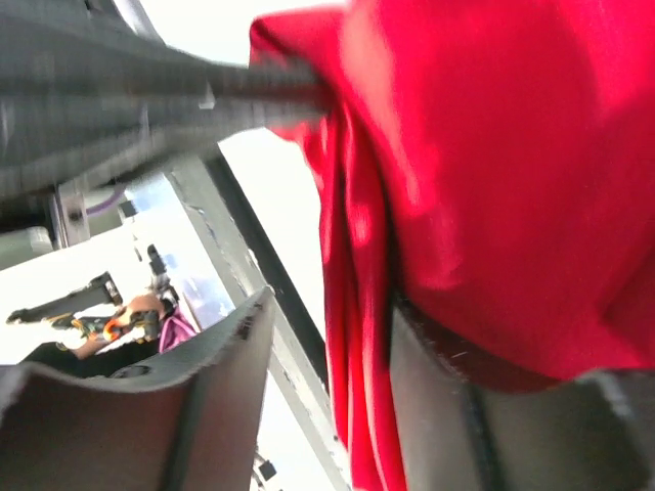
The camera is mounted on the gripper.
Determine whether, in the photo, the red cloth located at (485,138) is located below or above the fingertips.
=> above
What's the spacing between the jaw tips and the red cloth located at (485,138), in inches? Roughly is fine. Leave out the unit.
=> 3
